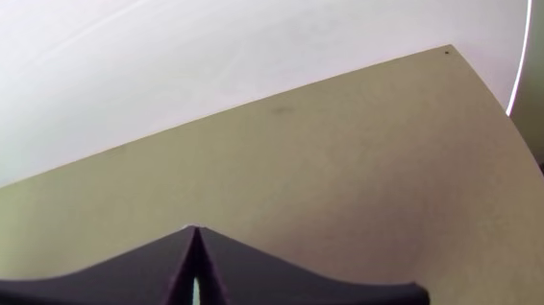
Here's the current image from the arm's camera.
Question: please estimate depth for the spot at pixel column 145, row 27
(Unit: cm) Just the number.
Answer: 43.2

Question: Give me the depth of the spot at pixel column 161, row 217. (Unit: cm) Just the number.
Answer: 43.5

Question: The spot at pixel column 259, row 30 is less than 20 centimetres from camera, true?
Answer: No

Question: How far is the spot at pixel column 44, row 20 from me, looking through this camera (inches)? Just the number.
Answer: 15.1

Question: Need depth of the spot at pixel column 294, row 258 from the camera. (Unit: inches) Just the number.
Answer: 13.7

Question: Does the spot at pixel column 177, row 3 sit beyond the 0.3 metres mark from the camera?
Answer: Yes

